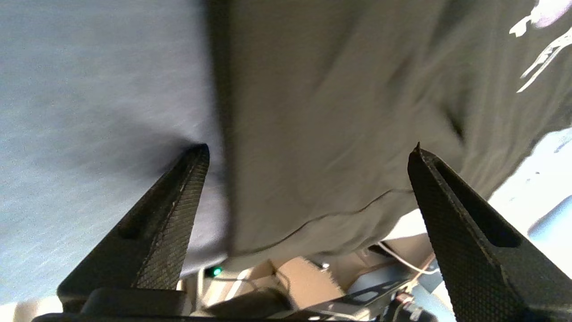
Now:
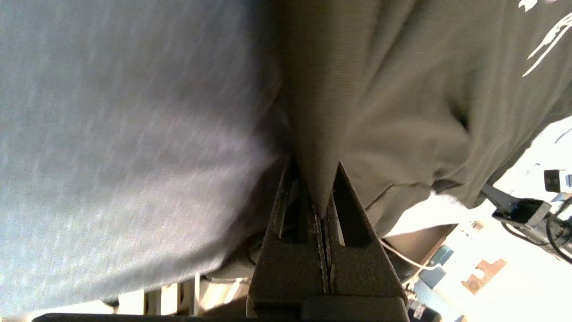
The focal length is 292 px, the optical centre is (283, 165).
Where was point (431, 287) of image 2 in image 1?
[429, 291]
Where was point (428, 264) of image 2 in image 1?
[427, 268]
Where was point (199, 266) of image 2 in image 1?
[214, 261]
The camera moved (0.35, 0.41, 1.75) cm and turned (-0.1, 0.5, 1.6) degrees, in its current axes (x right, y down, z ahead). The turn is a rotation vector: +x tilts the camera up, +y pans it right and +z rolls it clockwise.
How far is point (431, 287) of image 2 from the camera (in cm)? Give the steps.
In image 1: (429, 291)
Lens distortion: small
With the camera's turn undone = (429, 291) rotated by (0.1, -0.5, -1.6) degrees = (429, 286)
Disparity in x = 429 - 431 = -2 px, too small to triangulate
Estimated depth ≈ 124.5 cm
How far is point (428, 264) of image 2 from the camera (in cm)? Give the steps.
In image 1: (427, 268)
Lens distortion: small
With the camera's turn undone = (427, 268) rotated by (0.1, -0.5, -1.6) degrees = (427, 263)
Disparity in x = 427 - 428 = -1 px, too small to triangulate
Estimated depth ≈ 121.5 cm
